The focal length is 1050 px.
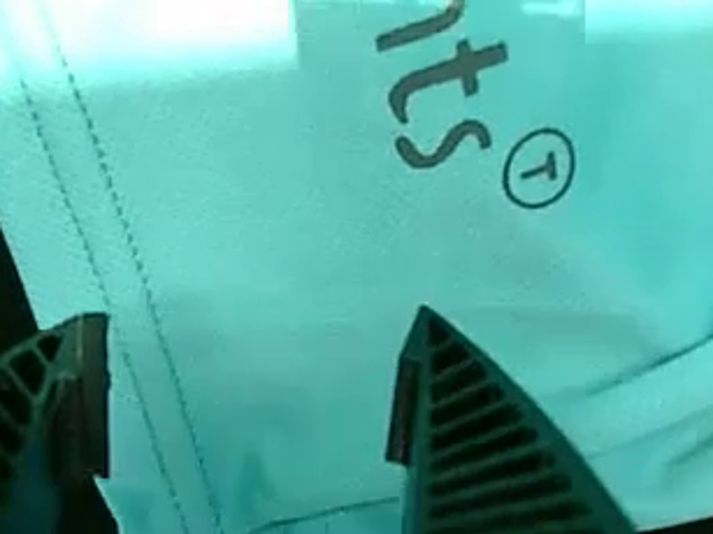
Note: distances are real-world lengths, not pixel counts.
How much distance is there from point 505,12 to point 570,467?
7.0 cm

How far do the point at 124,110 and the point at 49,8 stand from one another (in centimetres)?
1.7

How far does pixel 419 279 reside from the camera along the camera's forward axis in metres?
0.163

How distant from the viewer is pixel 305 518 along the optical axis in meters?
0.180

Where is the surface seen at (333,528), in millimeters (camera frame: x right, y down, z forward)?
(-4, 44, 181)

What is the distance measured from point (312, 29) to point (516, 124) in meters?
0.033

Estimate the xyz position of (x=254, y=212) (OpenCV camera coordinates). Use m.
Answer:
(-0.015, -0.008, 0.152)

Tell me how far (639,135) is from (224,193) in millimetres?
61

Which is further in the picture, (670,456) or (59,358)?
(670,456)

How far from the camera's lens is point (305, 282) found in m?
0.158

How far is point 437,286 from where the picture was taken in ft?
0.539

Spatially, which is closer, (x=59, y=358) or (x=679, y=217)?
(x=59, y=358)

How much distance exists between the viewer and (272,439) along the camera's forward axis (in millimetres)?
171

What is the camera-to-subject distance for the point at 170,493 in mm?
172

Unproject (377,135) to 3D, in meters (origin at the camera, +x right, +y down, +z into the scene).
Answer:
(0.003, -0.019, 0.152)

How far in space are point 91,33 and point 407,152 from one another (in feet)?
0.158

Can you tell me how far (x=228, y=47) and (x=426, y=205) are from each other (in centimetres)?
3.8

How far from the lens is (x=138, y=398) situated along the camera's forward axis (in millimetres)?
161

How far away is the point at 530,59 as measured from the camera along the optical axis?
15.2cm

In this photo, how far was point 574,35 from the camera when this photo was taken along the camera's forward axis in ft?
0.499

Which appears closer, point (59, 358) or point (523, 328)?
point (59, 358)
